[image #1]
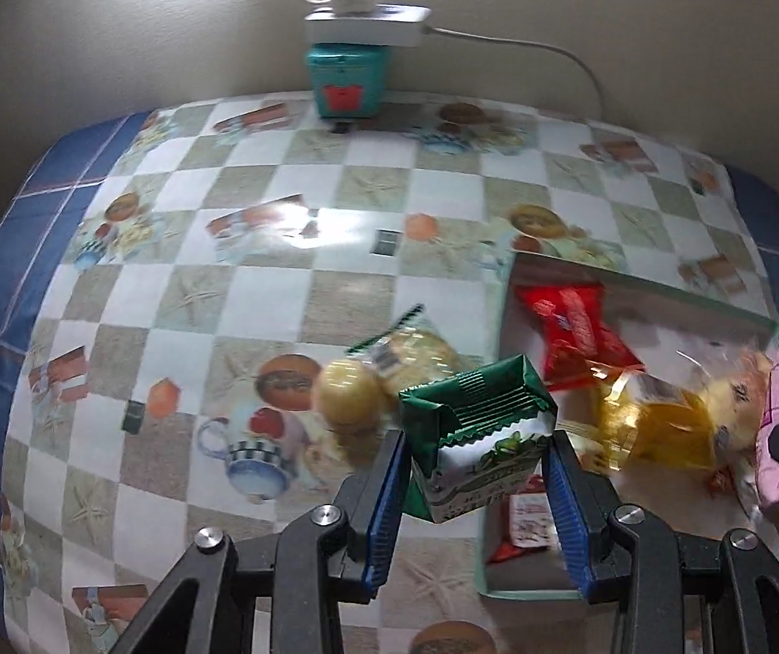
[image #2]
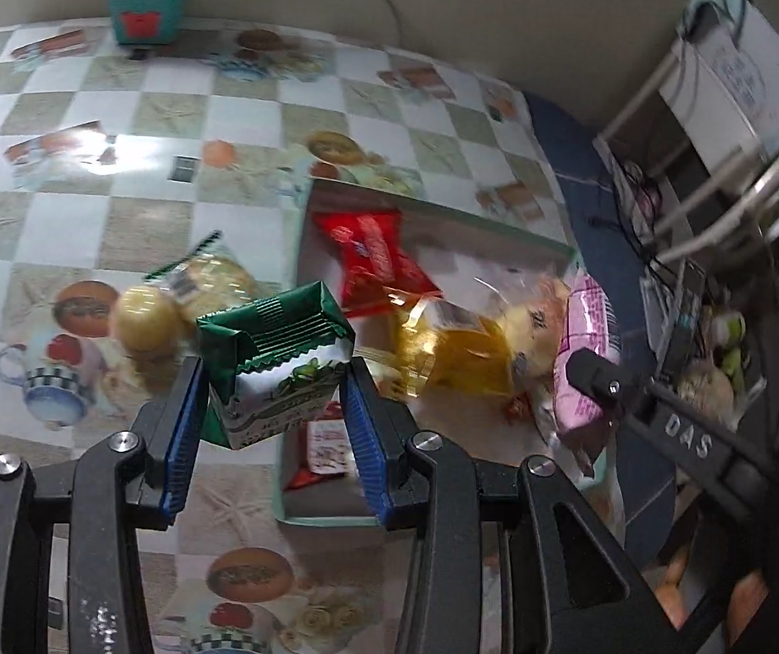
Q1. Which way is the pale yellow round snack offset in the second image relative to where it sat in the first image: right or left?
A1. left

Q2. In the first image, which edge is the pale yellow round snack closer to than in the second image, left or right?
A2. right

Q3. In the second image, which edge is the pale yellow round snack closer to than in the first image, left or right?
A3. left

